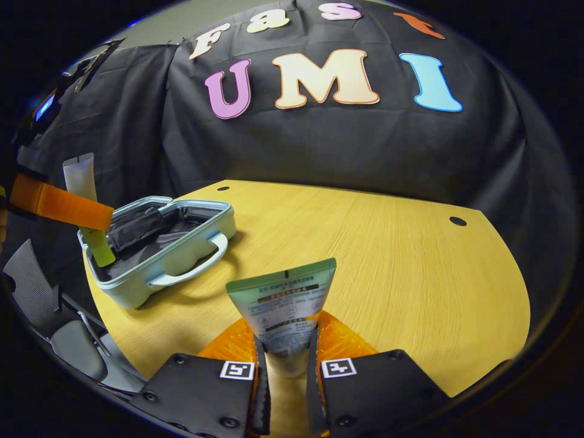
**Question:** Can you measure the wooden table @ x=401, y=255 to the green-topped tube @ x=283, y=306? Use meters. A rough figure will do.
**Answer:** Around 0.32 m

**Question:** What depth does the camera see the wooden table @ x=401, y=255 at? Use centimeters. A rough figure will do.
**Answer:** Around 33 cm

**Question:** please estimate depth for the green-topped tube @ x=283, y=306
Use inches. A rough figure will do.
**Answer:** Around 4 in

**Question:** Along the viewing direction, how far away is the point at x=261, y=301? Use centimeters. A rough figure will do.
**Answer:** Around 9 cm

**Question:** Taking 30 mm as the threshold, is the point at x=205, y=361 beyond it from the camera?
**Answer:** Yep

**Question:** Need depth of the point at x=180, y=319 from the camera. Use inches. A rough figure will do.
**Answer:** Around 9 in

